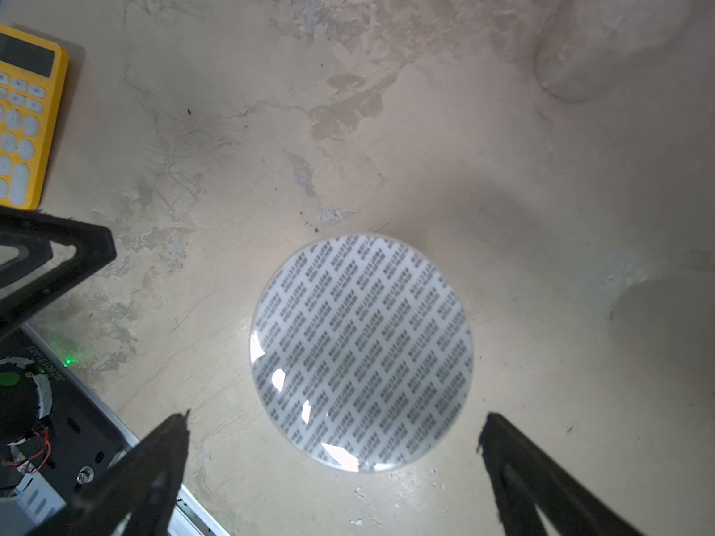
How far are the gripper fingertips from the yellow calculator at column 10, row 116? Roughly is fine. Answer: 37 cm
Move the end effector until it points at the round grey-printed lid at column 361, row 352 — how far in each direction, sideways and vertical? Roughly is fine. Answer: right: 1 cm, then up: 1 cm
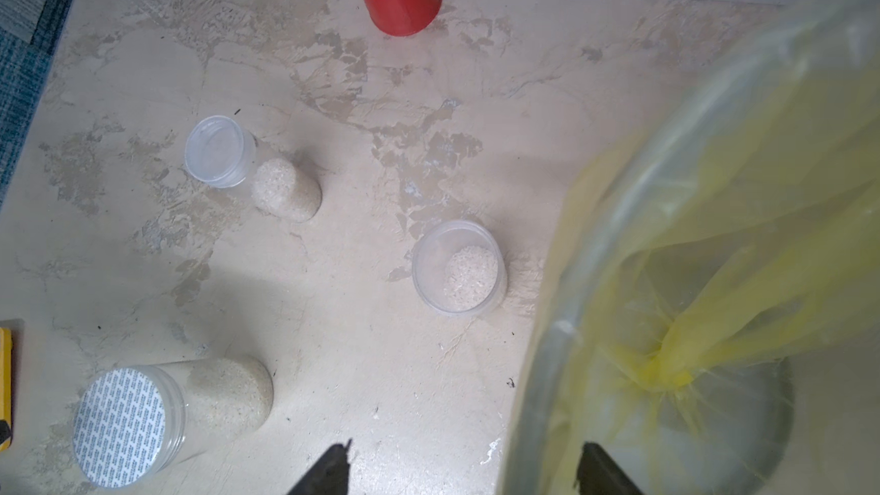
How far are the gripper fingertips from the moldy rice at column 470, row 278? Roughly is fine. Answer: 16 cm
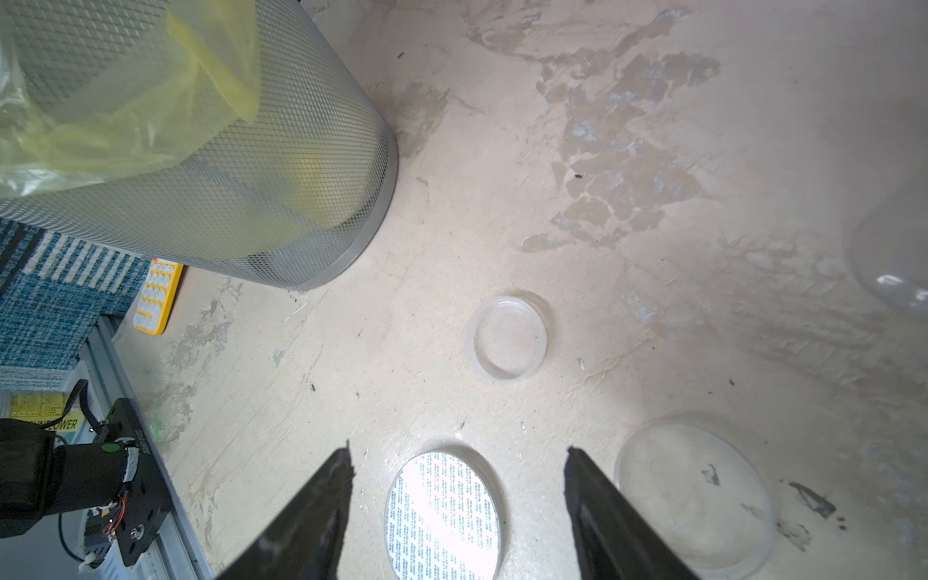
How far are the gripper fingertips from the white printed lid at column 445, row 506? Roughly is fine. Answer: 15 cm
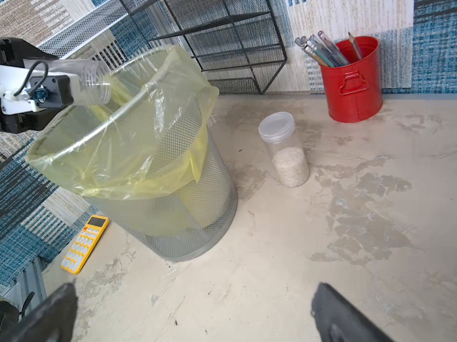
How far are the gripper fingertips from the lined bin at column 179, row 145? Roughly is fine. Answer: 24 cm
